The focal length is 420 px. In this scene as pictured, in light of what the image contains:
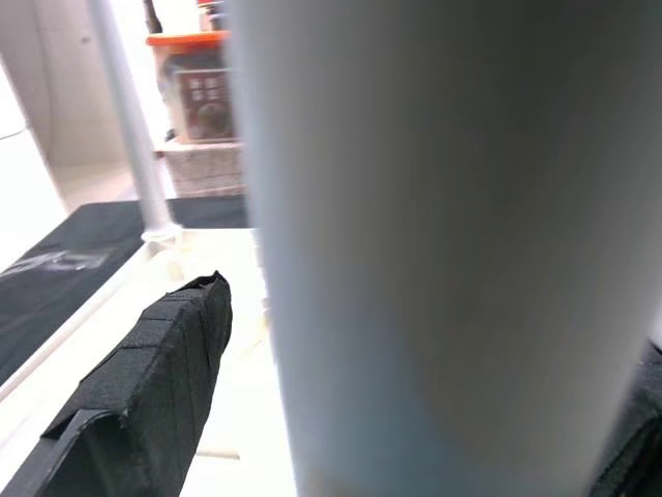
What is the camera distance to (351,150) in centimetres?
4.8

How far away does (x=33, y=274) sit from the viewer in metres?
0.578

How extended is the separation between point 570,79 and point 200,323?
0.237 ft

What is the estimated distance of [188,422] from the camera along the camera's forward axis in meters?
0.075

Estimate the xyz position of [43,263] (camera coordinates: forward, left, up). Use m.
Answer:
(0.604, 0.418, -0.031)

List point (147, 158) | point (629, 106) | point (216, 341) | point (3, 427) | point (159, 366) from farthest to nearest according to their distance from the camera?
point (147, 158) → point (3, 427) → point (216, 341) → point (159, 366) → point (629, 106)

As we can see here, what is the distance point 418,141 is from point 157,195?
1.927 ft

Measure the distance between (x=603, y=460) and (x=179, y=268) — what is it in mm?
547

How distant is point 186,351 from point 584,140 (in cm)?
6.8

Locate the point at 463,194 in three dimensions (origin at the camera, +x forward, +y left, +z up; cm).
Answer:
(4.6, -1.5, 0.5)

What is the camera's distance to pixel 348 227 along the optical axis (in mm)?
51

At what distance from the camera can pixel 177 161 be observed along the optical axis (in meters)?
1.037

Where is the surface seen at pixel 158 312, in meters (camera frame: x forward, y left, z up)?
(0.079, 0.033, -0.013)

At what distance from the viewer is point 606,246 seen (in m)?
0.051

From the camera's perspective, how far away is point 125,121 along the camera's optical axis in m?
0.523

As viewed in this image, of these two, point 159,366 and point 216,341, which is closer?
point 159,366

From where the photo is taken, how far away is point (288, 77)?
5.5 centimetres

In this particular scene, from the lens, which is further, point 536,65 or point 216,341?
point 216,341

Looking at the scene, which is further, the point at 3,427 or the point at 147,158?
the point at 147,158

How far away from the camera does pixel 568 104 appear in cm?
4.2

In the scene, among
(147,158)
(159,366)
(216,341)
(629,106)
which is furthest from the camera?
(147,158)

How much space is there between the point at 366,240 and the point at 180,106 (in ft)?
3.590

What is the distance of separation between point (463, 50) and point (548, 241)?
0.081 ft
